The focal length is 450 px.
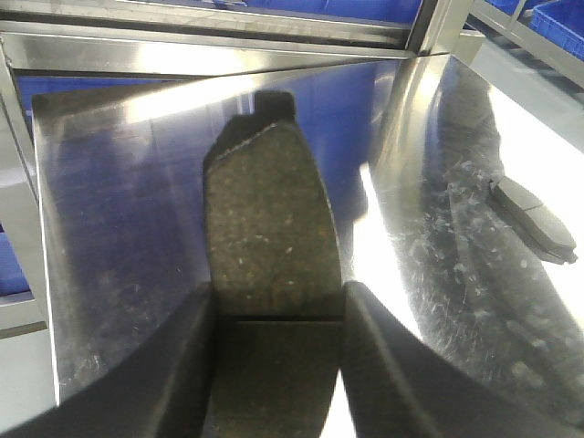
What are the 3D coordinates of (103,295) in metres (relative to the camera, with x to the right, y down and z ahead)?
(-0.131, 0.071, 0.334)

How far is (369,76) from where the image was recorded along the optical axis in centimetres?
64.7

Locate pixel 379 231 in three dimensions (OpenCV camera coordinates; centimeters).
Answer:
(9.2, 3.1, 42.3)

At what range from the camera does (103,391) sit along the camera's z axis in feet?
0.229

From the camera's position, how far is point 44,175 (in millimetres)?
416

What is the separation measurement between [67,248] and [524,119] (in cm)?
57.6

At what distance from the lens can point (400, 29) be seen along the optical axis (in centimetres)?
71.3

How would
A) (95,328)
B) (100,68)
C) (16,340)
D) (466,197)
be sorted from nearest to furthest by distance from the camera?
(95,328)
(466,197)
(100,68)
(16,340)

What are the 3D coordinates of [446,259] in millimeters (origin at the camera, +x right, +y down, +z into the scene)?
(150, 55, 410)

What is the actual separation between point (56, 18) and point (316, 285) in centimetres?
51.9

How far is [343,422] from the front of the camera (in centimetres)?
25.7

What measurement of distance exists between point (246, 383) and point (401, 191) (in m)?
0.382

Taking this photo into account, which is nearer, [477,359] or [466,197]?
[477,359]

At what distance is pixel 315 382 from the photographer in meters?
0.118

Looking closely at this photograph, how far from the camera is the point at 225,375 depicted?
0.386 ft

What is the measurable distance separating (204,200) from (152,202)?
0.307m

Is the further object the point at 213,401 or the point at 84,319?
the point at 84,319

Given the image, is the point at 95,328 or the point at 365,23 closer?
the point at 95,328

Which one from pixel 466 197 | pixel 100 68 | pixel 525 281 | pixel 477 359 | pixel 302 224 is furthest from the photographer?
pixel 100 68

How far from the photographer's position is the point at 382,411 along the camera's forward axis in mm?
82

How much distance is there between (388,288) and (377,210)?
0.093 metres

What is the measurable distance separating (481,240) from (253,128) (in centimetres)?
38.3

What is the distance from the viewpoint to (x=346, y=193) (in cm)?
45.5
